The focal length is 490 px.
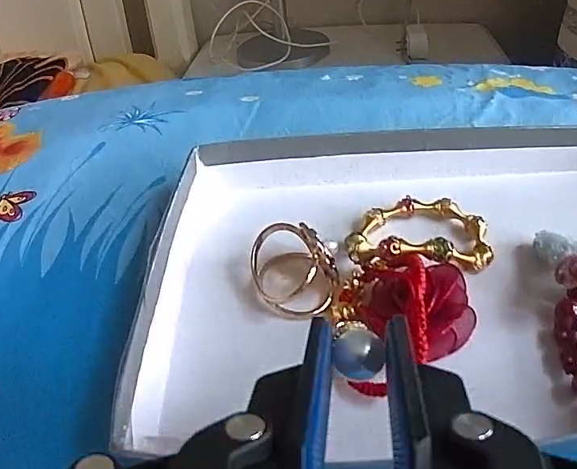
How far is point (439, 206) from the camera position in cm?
24.1

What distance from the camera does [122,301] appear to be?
23.4cm

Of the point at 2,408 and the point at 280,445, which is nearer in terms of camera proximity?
the point at 280,445

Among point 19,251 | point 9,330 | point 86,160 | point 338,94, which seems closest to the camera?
point 9,330

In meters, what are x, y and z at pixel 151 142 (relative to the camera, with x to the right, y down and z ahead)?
(-0.094, -0.060, 0.322)

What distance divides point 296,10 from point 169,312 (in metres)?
0.758

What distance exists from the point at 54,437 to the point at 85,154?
19.9 centimetres

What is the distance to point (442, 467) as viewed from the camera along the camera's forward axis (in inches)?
2.81

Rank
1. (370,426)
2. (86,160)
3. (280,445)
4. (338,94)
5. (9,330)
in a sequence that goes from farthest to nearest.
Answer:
1. (338,94)
2. (86,160)
3. (9,330)
4. (370,426)
5. (280,445)

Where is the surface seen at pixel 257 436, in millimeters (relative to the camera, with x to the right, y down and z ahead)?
(-6, 33, 77)

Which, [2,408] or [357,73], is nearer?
[2,408]

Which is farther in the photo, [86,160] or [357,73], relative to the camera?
[357,73]

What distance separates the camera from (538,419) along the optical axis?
6.35 inches

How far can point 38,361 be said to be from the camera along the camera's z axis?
0.700 ft

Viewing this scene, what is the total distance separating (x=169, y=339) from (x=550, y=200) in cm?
21.0

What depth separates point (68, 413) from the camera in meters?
0.192

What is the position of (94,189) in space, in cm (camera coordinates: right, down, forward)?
(-12.4, -2.7, 29.8)

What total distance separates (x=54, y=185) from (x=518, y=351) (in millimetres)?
290

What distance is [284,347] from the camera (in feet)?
0.666

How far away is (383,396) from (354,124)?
19.3cm

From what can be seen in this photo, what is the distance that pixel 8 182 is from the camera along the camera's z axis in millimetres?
312

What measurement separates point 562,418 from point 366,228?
0.128m

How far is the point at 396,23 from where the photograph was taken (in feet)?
2.675
